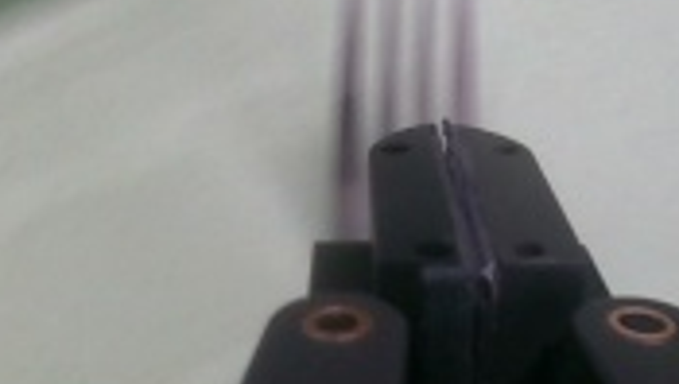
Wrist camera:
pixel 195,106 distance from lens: 0.138 metres
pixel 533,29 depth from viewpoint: 0.151 metres
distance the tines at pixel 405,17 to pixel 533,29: 0.023 metres
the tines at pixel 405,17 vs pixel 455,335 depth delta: 0.067 metres
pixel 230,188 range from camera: 0.134 metres
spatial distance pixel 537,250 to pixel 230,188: 0.062 metres
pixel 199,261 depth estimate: 0.130 metres
